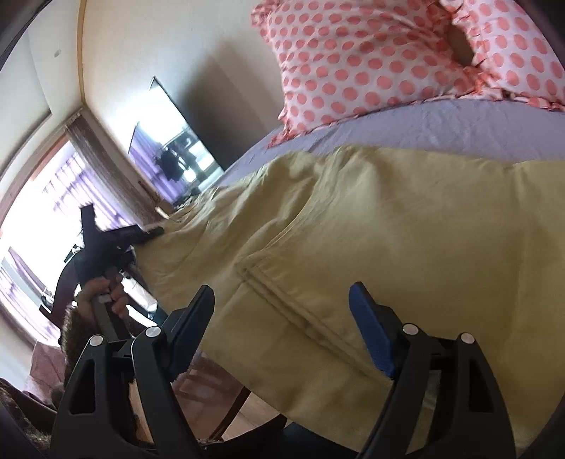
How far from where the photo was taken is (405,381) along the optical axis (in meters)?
0.045

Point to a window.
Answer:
(32,240)

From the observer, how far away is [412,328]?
0.069 meters

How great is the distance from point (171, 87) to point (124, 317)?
1102 mm

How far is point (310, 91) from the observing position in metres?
0.382

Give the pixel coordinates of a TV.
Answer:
(173, 159)

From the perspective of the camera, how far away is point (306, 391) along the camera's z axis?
0.095 m

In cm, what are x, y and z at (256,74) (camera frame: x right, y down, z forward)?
(-8.6, -53.9, 61.2)

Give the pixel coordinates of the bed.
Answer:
[459, 127]

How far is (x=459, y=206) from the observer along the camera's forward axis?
0.390 ft

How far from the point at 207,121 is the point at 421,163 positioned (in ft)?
3.046

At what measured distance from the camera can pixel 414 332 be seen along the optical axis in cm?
6.7

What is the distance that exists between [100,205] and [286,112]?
3.225 meters

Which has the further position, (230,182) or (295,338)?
(230,182)

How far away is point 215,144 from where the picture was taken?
88.4 cm

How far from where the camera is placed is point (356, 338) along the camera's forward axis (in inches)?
4.02

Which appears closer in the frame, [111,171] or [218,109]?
[218,109]

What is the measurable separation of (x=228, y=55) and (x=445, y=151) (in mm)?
782

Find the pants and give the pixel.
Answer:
(406,226)

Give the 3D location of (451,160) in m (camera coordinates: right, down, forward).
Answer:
(0.158, -0.065, 0.148)

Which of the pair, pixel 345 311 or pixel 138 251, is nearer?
pixel 345 311
